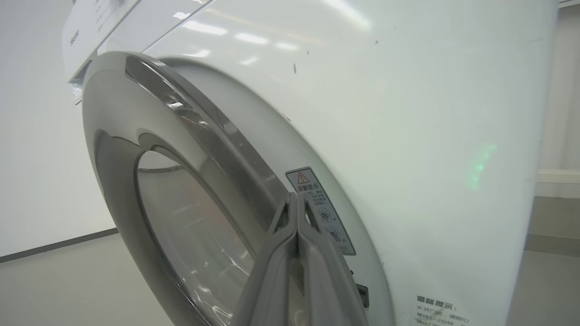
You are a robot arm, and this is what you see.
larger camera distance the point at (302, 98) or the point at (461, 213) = point at (302, 98)
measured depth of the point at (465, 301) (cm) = 16
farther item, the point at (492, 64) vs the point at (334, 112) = point at (334, 112)
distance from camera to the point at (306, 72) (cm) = 16
